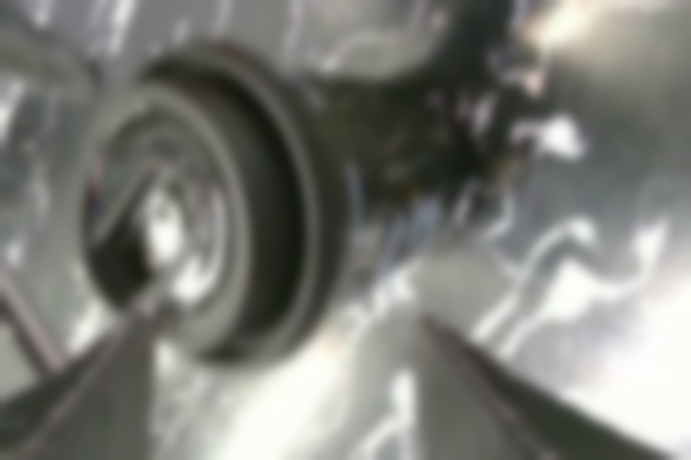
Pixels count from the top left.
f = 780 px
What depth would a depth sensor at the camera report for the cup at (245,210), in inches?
7
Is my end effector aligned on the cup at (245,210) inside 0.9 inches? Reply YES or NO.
YES
